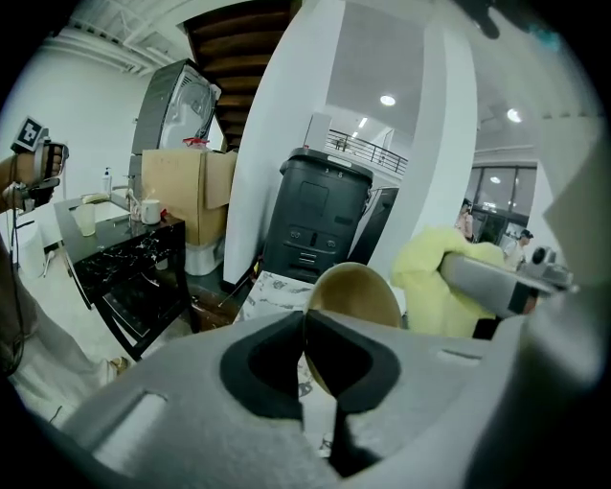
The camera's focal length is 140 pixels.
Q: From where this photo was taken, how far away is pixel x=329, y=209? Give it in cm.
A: Roughly 81.6 centimetres
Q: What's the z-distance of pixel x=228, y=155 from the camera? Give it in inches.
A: Roughly 24.2 inches
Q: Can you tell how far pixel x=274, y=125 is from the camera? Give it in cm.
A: Roughly 70.0 centimetres
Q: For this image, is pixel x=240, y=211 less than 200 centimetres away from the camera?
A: Yes
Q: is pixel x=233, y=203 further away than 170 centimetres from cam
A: No
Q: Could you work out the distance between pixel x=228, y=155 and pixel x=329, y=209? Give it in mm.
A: Roughly 624 millimetres
